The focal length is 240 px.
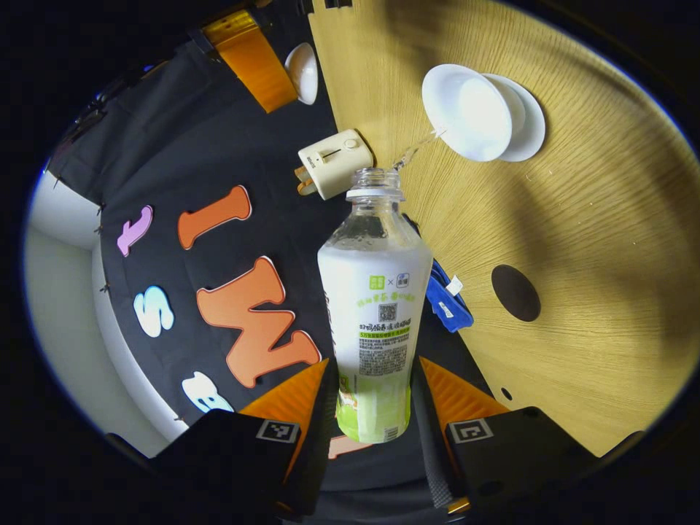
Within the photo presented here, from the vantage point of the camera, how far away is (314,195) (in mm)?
661

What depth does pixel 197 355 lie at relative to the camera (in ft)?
1.980

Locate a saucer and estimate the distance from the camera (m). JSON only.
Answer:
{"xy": [531, 131], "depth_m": 0.078}

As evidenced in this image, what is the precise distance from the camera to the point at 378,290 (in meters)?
0.089

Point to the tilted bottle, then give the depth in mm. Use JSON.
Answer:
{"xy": [373, 307], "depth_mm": 91}

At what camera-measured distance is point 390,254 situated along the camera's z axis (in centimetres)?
8.8

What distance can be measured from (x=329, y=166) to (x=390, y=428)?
20.04 inches

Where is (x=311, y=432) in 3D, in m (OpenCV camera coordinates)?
(-0.016, 0.072, 0.064)

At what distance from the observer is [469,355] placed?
539 millimetres

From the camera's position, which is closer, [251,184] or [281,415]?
[281,415]

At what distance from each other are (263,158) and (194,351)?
0.779 metres

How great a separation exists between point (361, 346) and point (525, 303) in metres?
0.231

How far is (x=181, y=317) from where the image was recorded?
2.028 ft

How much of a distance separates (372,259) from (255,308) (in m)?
0.581

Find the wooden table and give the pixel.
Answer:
[598,241]

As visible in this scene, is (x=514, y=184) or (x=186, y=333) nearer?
(x=514, y=184)

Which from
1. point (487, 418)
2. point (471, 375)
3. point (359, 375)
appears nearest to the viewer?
point (487, 418)

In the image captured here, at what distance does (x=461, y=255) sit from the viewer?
1.092ft

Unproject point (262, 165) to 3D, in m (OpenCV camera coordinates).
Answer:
(-0.302, -0.370, 0.692)

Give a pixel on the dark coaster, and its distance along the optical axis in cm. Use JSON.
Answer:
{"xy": [517, 293], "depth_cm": 22.3}

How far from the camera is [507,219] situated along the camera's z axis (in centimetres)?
18.3
